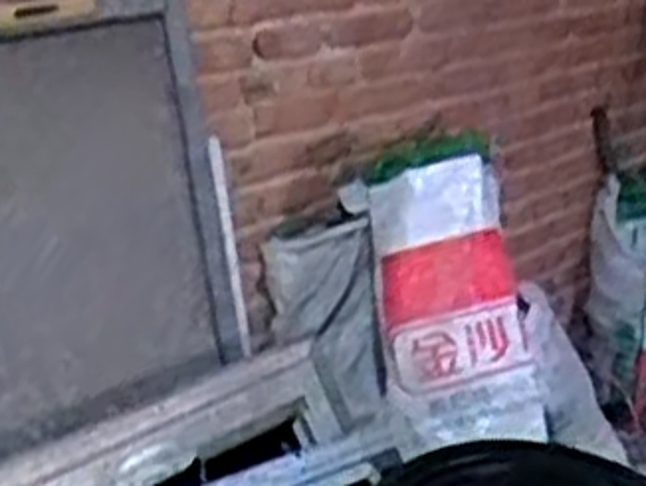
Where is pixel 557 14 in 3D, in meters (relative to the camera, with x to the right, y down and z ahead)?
(0.504, -0.491, 2.827)

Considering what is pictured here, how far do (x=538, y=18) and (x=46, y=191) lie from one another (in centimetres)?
123.7

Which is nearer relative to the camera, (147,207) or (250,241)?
(147,207)

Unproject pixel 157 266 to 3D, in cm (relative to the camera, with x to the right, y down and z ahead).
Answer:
(-24.6, 3.6, 202.1)

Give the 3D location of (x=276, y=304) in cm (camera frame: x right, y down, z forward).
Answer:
(-8.4, 11.2, 243.2)

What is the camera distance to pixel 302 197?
236.0cm

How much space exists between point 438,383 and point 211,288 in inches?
16.87

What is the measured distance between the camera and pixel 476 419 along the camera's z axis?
86.11 inches

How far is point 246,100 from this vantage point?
7.673ft

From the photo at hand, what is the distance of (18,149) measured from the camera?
1.843m

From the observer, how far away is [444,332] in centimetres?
222.8

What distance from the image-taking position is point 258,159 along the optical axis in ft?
7.699

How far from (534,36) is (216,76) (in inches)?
31.28

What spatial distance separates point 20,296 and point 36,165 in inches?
7.12

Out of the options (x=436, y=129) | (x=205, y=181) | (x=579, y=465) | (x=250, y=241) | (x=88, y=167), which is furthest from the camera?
(x=436, y=129)

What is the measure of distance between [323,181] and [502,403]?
1.680ft

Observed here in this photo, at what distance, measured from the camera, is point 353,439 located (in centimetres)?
199.7

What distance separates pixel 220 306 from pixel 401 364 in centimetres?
33.2

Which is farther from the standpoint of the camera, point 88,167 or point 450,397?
point 450,397

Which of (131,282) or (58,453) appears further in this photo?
(131,282)

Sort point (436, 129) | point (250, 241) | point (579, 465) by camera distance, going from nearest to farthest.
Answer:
point (579, 465) → point (250, 241) → point (436, 129)

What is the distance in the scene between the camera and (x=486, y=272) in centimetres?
220.6

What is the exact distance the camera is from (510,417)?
2.217 m
